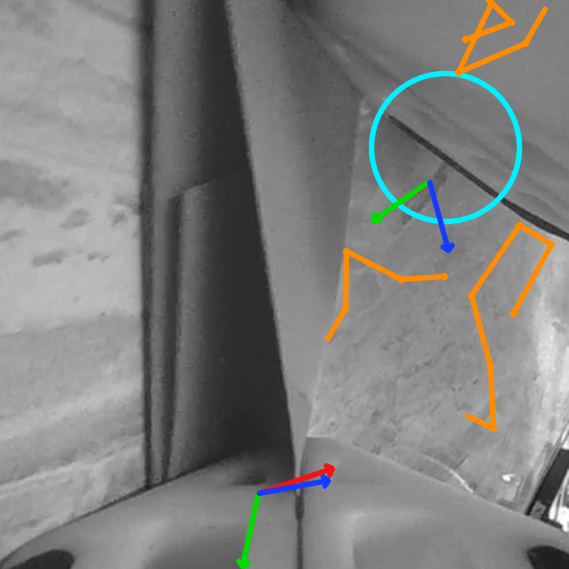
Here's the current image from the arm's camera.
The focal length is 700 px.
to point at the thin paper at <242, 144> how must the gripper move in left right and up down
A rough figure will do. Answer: left by 6 mm, then up by 46 mm
